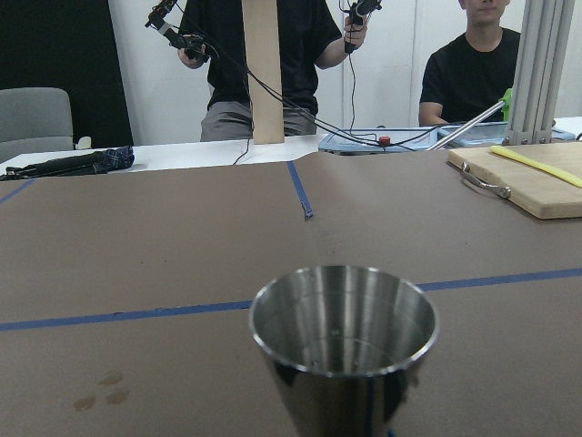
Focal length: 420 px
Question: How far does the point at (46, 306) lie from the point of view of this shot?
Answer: Its depth is about 33.2 cm.

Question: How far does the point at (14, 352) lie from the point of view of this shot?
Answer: Its depth is about 28.1 cm.

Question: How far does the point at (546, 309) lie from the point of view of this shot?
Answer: Its depth is about 29.7 cm.

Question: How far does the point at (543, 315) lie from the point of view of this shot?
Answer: Its depth is about 29.2 cm.

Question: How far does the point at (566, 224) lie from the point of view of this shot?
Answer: Its depth is about 42.2 cm.

